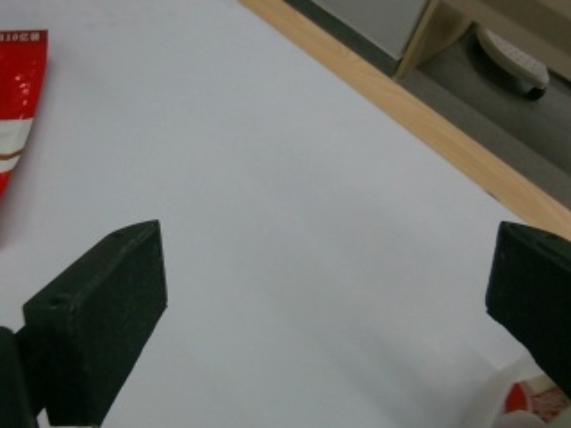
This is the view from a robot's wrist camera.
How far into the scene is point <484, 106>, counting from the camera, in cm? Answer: About 153.7 cm.
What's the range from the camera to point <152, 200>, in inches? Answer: It's roughly 12.2 in from the lens.
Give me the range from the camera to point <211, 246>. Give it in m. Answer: About 0.298 m from the camera.
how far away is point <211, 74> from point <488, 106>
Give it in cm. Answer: Just about 147.2 cm.
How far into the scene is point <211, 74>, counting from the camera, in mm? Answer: Estimated at 409 mm.
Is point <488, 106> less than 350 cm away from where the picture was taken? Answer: Yes
